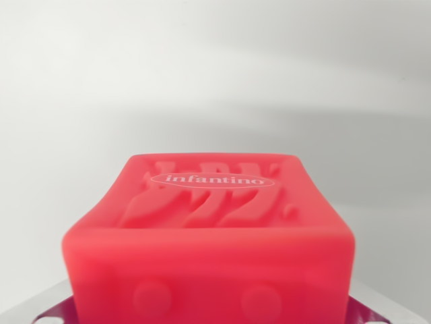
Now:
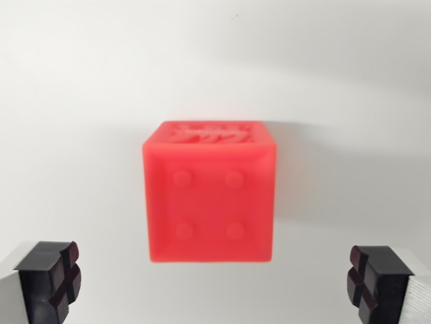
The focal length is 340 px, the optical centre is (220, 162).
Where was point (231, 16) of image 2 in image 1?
[400, 80]
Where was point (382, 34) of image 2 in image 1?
out of view
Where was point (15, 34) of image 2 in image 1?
[216, 98]
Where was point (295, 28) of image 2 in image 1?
out of view
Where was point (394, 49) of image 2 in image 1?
out of view
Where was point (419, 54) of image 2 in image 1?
out of view
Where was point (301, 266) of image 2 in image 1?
out of view
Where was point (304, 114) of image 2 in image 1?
out of view
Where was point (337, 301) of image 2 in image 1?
out of view
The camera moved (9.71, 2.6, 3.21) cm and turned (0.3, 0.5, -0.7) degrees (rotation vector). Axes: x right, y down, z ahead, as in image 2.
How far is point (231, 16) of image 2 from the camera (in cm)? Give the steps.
In image 1: (400, 80)
Lens distortion: small
Corrected for the turn = (400, 80) rotated by (-0.3, -0.5, 0.7) degrees = (397, 84)
Parallax in x = 397 − 231 = 166 px
Pixels from centre = 397 − 220 = 177 px
Depth = (focal length × move right − pixels from centre × move ahead) / parallax = (340 × 9.71 − 177 × 3.21) / 166 = (3301.4 − 568.17) / 166 = 2733.23 / 166 = 16.5 cm
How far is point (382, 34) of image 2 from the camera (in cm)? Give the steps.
In image 1: out of view, so can't triangulate
Depth ≈ 16.9 cm
